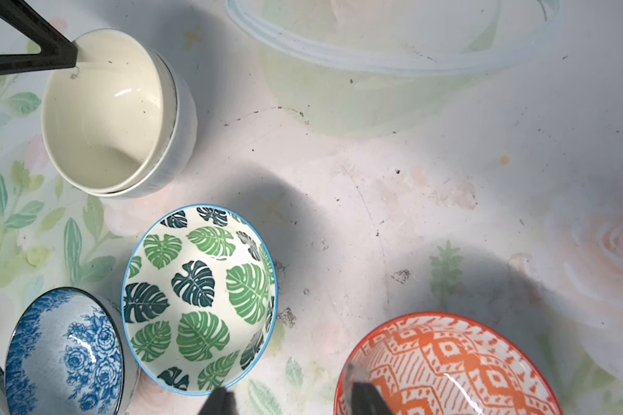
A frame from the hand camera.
(1) The white bowl at pixel (181, 129) - right of the hand or not? Return JSON.
Solution: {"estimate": false}
(2) How far forward is the white bowl at pixel (181, 129), measured from the fingertips along where the gripper points? Report lengths in millimeters. Return JSON.
Solution: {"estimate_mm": 201}
